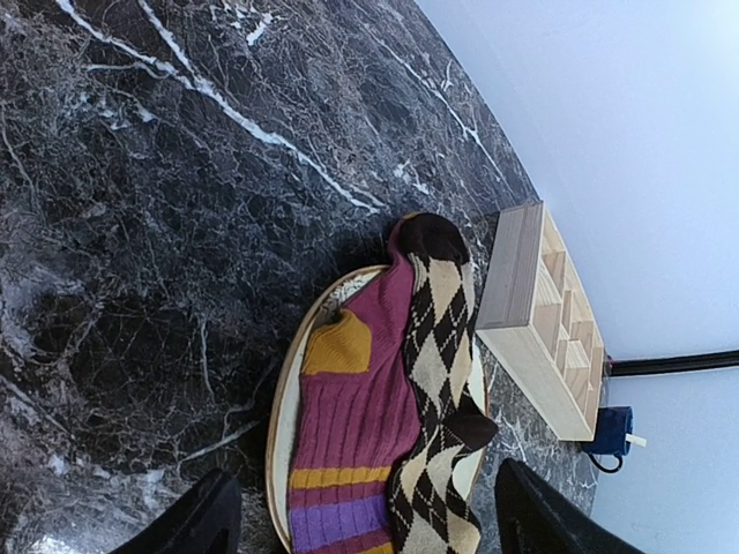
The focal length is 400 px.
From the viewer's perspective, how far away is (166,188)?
16.9 cm

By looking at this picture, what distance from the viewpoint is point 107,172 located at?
0.486 ft

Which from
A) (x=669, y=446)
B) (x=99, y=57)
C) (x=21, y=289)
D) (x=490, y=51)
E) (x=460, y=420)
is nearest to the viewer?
(x=21, y=289)

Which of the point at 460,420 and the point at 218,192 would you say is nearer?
the point at 218,192

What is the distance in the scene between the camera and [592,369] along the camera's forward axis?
521mm

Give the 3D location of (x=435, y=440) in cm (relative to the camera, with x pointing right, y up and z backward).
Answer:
(5.0, -10.6, -24.2)

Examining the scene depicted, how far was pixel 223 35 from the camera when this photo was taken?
0.199 m

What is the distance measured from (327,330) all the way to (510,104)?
0.444 metres

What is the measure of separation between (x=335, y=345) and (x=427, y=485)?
0.413 ft

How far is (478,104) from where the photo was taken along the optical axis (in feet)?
1.439

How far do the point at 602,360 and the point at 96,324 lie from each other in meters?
0.630

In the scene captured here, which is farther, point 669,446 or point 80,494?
point 669,446

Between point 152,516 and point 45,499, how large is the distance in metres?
0.050

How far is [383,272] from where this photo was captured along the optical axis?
0.751ft

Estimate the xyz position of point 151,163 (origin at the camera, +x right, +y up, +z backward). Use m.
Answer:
(-0.098, 0.054, -0.164)

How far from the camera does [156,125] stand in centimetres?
16.7

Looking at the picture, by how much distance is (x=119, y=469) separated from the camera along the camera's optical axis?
0.437 ft

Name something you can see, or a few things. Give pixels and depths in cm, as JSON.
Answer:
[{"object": "round beige plate", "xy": [281, 405], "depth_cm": 16.7}]
